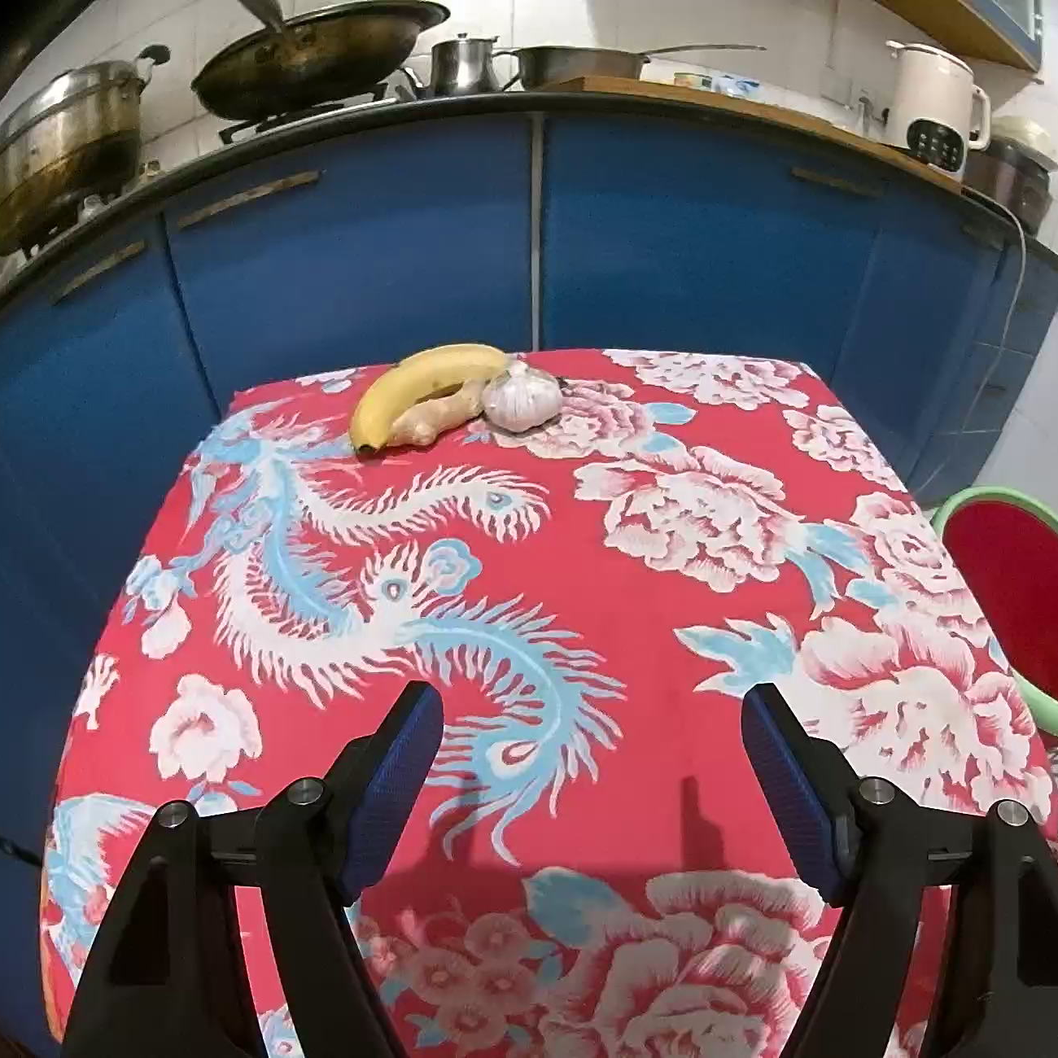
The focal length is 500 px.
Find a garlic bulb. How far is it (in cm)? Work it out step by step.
Position in the image: (524, 395)
Opposite edges: (488, 383), (557, 415)
Apparent size = sqrt((557 - 488)^2 + (415 - 383)^2) = 76 px
True size: about 5.2 cm
Depth = focal length * true size / apparent size = 500 * 5.2 / 76 = 34.2 cm
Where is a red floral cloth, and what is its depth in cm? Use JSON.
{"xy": [592, 582], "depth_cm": 25.2}
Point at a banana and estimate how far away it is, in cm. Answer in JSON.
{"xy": [443, 369], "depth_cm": 34.8}
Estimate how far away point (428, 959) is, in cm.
13.0
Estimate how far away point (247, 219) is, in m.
0.306
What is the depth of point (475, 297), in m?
0.464
